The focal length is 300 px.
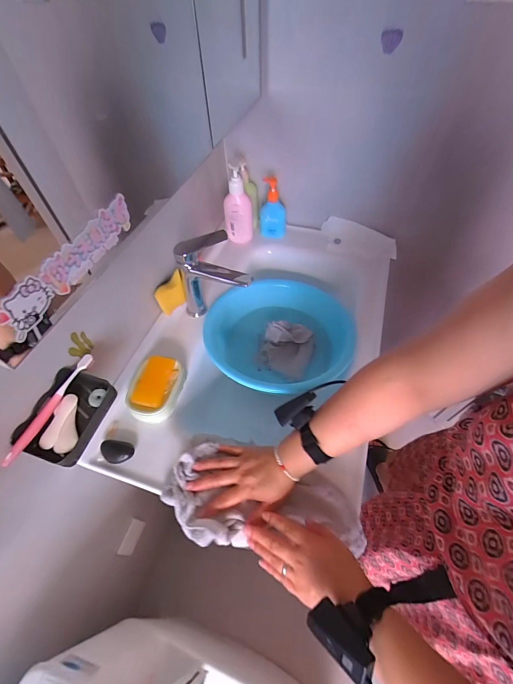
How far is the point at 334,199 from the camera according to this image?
3.776 feet

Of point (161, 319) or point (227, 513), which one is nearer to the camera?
point (227, 513)

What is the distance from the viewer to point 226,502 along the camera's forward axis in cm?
49.8

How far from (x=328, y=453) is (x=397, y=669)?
0.228 meters

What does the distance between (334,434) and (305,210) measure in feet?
3.367

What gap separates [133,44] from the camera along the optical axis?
72.4 centimetres

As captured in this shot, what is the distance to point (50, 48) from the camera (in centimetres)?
79.9

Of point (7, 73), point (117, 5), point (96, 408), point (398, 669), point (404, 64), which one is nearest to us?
point (398, 669)

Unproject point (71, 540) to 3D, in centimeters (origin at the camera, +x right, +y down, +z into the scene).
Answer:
(-47.1, 50.6, 77.6)

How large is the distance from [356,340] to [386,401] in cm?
39.7

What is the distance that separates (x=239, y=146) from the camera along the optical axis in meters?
0.856

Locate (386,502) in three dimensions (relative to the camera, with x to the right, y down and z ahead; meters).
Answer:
(0.245, 0.302, 0.572)

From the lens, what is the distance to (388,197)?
3.812 feet

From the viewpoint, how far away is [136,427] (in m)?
0.603

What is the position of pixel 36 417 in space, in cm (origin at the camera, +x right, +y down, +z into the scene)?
(-33.0, 11.3, 45.4)

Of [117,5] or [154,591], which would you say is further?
[154,591]

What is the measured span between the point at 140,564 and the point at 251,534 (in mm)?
661

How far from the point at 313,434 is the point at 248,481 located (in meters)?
0.142

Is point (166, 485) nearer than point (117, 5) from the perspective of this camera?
Yes

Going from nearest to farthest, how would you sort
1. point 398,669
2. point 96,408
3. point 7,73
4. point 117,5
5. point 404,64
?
point 398,669
point 96,408
point 117,5
point 404,64
point 7,73

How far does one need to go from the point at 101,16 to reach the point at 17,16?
0.803ft

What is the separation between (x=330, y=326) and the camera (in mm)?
804

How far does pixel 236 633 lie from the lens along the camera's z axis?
3.489 ft
